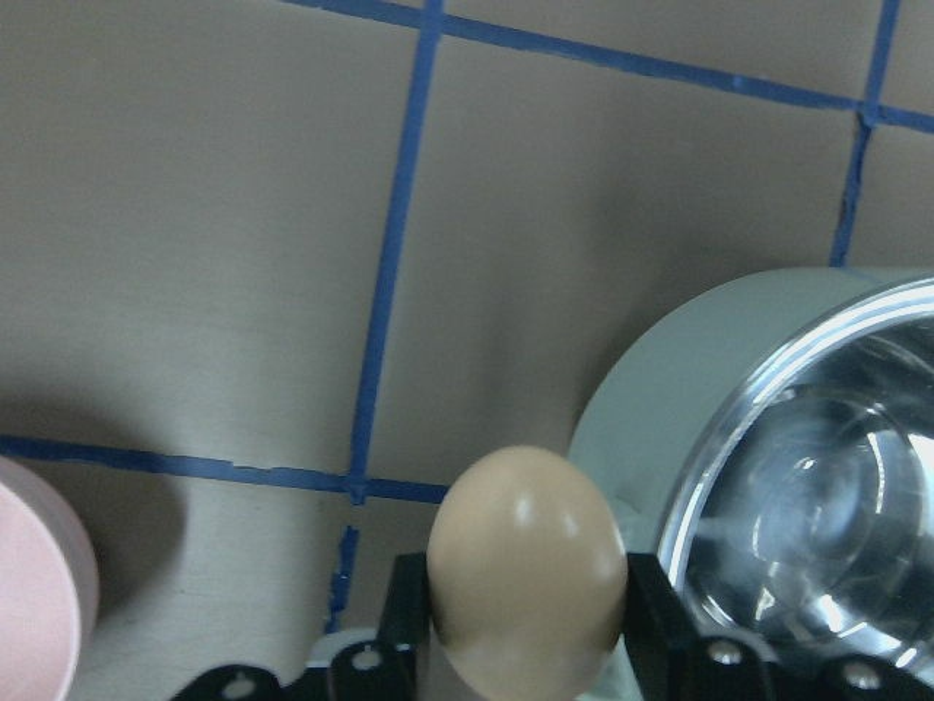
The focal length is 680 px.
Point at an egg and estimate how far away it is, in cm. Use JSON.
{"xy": [527, 554], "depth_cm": 13.0}
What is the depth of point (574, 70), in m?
0.348
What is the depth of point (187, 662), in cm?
34.7
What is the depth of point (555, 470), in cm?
14.2
